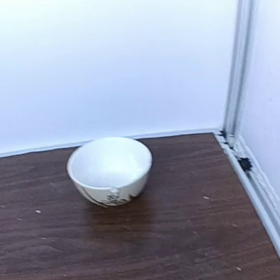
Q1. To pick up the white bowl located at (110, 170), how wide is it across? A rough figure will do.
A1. Roughly 11 centimetres

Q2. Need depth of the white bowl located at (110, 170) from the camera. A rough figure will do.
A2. Roughly 43 centimetres

